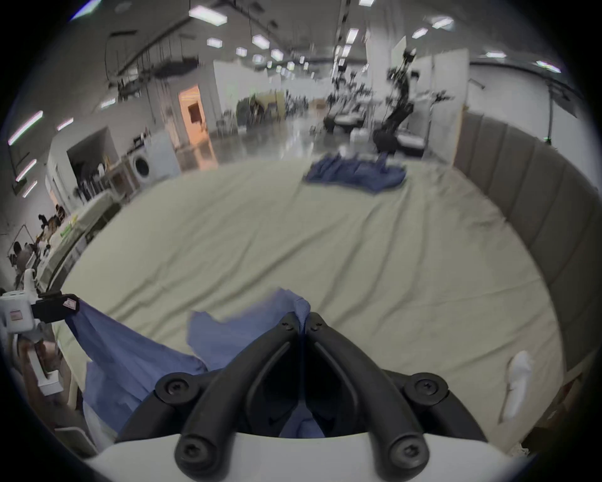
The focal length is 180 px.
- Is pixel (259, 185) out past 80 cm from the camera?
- no
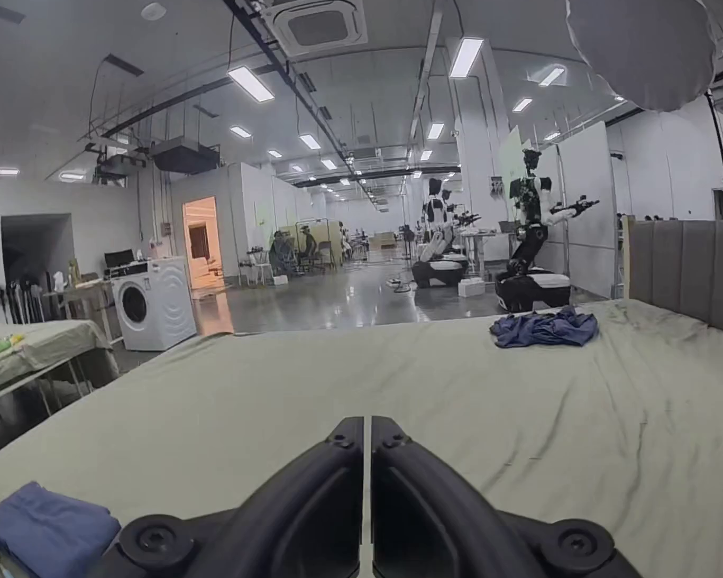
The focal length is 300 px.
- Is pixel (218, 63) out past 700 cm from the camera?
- no
